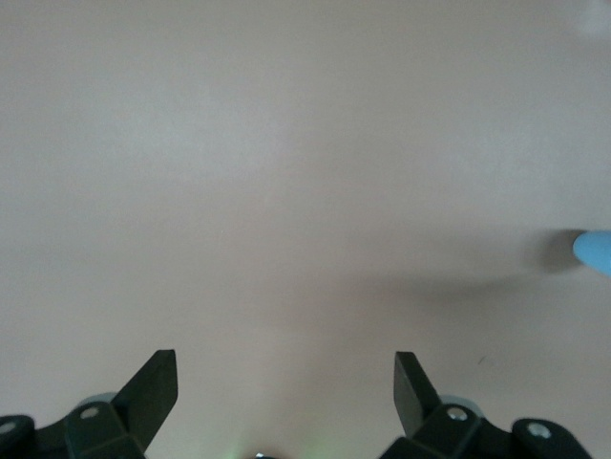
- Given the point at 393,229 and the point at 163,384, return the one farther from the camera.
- The more distant is the point at 393,229.
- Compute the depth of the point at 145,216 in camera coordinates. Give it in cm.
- 66.2 centimeters or so.
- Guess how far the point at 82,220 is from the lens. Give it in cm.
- 66.7 centimeters, roughly.
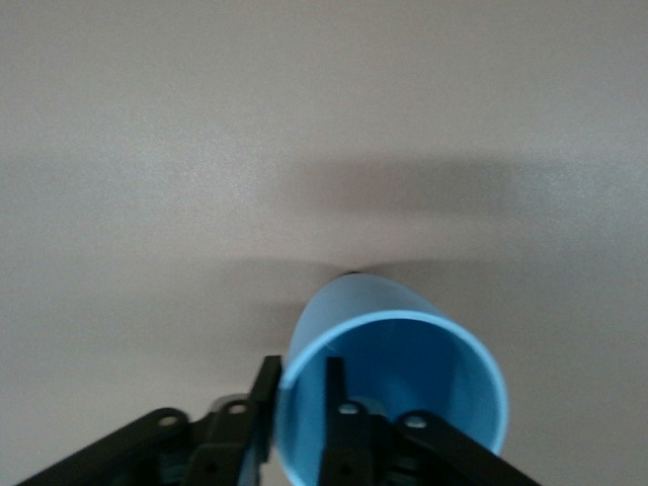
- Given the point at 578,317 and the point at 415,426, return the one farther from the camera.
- The more distant is the point at 578,317.
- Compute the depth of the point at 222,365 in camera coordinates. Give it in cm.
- 23.3 centimeters or so.
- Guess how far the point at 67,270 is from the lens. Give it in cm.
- 22.3 centimeters, roughly.
